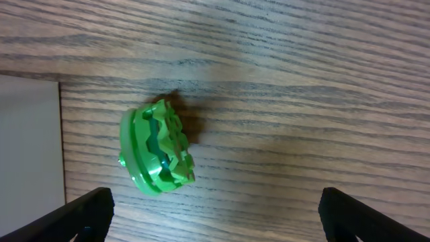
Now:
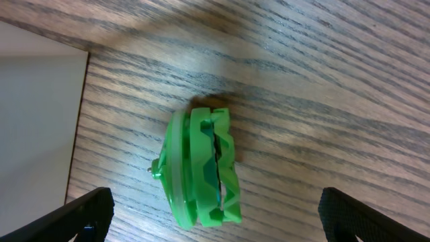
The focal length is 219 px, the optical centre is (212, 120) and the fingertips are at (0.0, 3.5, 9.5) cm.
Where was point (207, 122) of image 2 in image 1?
[148, 113]
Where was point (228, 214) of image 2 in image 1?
[176, 175]
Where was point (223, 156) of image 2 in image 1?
[160, 132]
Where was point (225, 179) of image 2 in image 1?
[164, 147]
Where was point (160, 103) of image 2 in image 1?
[123, 110]
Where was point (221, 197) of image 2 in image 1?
[165, 162]
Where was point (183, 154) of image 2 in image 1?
[131, 138]
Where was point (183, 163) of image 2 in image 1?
[133, 146]
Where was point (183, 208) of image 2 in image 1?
[142, 181]
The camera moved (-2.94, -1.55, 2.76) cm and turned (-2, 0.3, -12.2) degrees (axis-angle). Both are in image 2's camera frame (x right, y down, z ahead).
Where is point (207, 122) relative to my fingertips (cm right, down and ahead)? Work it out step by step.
Same point in image 1: (148, 113)
Lens distortion: small
With the camera's turn undone = (148, 113) rotated by (2, -0.3, 12.2) degrees = (150, 92)
Parallax in x = 150 − 207 = -57 px
Pixels from centre = 150 − 212 = -62 px
Depth = (focal length × move right − pixels from centre × move ahead) ÷ parallax = (219 × (-2.94) − (-62) × 2.76) ÷ (-57) = (-643.86 − (-171.12)) ÷ (-57) = -472.74 ÷ (-57) = 8.3 cm
Right of the camera = (x − centre x) × depth ÷ focal length = (207 − 212) × 8.3 ÷ 219 = -0.2 cm
Down from the camera = (y − centre y) × depth ÷ focal length = (122 − 120) × 8.3 ÷ 219 = 0.1 cm
Offset = (right, down, depth) − fingertips = (-0.2, 0.1, 8.3) − (0.0, 3.5, 9.5) = (-0.2, -3.4, -1.2) cm
Between the fingers? no
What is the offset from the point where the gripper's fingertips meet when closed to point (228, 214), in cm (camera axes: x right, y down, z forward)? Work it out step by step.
Same point in image 1: (176, 175)
Lens distortion: small
With the camera's turn undone = (176, 175) rotated by (2, -0.3, 12.2) degrees = (165, 158)
Parallax in x = 165 − 228 = -63 px
Pixels from centre = 165 − 212 = -47 px
Depth = (focal length × move right − pixels from centre × move ahead) ÷ parallax = (219 × (-2.94) − (-47) × 2.76) ÷ (-63) = (-643.86 − (-129.72)) ÷ (-63) = -514.14 ÷ (-63) = 8.2 cm
Right of the camera = (x − centre x) × depth ÷ focal length = (228 − 212) × 8.2 ÷ 219 = 0.6 cm
Down from the camera = (y − centre y) × depth ÷ focal length = (214 − 120) × 8.2 ÷ 219 = 3.5 cm
Offset = (right, down, depth) − fingertips = (0.6, 3.5, 8.2) − (0.0, 3.5, 9.5) = (0.6, 0.0, -1.3) cm
Between the fingers? yes
